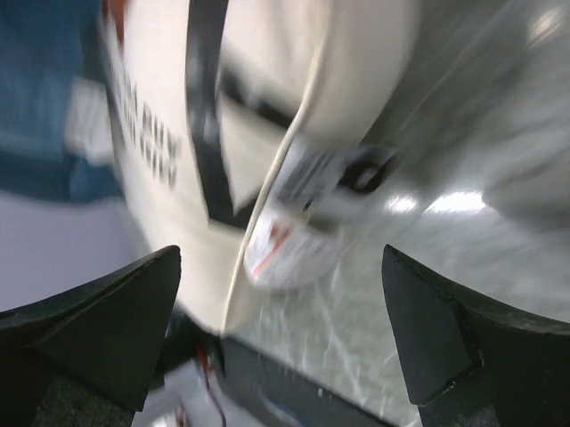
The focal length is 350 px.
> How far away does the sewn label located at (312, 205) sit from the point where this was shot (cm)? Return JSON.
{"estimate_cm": 14.9}
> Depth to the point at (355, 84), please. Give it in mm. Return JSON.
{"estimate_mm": 110}
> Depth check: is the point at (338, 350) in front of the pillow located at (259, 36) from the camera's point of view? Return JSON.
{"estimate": false}
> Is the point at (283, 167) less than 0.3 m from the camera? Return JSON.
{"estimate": true}
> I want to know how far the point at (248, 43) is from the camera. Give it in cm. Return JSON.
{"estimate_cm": 11.5}
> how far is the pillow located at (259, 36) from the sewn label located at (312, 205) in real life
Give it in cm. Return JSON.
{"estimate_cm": 6.8}
